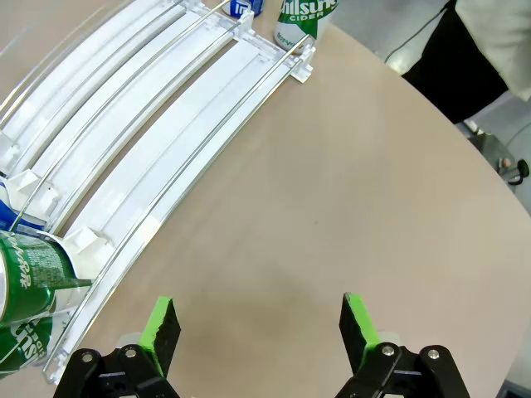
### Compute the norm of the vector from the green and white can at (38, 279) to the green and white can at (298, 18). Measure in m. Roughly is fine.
0.30 meters

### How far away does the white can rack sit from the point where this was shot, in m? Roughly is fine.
0.24 meters

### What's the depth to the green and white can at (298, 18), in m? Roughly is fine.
0.25 meters

